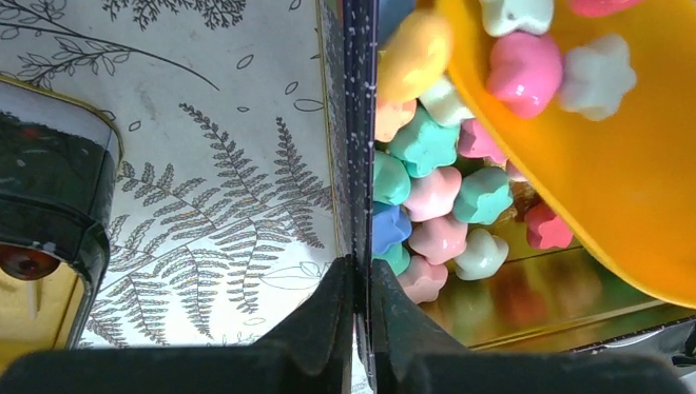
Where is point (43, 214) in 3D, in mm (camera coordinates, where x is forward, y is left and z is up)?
(93, 61, -4)

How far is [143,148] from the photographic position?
0.458 ft

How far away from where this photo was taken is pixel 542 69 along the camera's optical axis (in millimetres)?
110

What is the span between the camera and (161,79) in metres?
0.129

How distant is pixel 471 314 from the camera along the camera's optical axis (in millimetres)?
178

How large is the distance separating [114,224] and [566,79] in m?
0.145

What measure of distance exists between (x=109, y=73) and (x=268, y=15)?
4.5 centimetres

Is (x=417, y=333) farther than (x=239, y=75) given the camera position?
No

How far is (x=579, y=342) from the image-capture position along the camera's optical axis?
0.536ft

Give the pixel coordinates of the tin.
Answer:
[354,111]

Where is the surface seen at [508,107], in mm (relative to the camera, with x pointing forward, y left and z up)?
(117, -42, 23)

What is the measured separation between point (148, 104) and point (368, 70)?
84 millimetres

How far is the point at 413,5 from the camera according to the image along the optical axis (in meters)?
0.112

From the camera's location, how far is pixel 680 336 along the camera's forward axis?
1.113ft

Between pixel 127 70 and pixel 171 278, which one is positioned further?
pixel 171 278

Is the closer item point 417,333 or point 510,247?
point 417,333

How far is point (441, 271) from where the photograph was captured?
184mm

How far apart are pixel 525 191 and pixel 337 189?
74mm
